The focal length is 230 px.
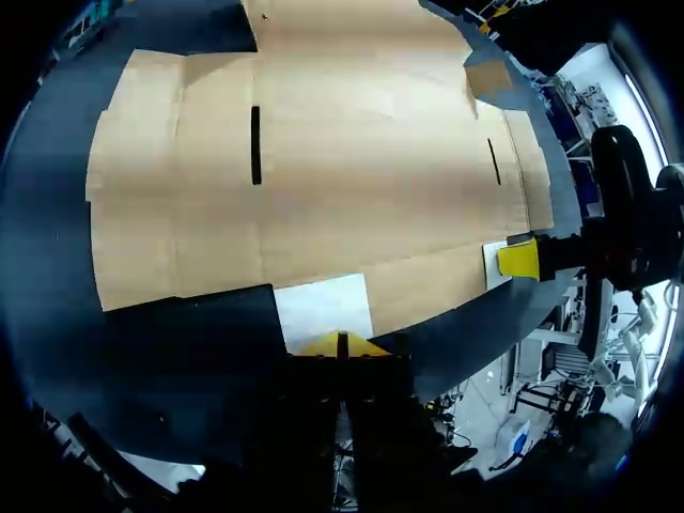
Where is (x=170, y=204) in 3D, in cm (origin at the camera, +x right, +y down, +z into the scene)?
(-8.2, -2.2, 8.2)

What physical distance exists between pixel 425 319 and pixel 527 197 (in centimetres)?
17.8

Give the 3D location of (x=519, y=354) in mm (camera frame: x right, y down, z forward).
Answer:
(1275, 749, 1134)

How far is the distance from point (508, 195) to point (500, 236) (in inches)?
1.89

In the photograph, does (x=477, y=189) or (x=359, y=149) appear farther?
(x=477, y=189)

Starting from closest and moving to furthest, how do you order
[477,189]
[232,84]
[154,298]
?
[154,298], [232,84], [477,189]

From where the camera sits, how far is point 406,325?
11.5 cm

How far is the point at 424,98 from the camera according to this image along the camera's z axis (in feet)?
0.47

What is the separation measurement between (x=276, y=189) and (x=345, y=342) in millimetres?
77

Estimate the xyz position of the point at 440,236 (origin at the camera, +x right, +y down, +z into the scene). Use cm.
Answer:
(5.8, -0.9, 12.7)

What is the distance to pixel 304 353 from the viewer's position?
3.60 inches

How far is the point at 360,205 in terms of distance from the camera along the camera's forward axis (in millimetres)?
113

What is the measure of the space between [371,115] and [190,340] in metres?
0.16

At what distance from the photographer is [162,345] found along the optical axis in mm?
75

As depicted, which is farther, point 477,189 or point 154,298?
point 477,189

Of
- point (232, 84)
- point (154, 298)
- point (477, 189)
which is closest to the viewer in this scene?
point (154, 298)

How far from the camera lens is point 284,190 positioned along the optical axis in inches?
4.01

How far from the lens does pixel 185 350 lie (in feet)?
0.26

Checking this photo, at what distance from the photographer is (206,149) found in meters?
0.09

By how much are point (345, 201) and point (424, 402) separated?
13.6 cm

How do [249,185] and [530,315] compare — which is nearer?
[249,185]

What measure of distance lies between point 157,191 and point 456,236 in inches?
6.80

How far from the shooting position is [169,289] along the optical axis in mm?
79
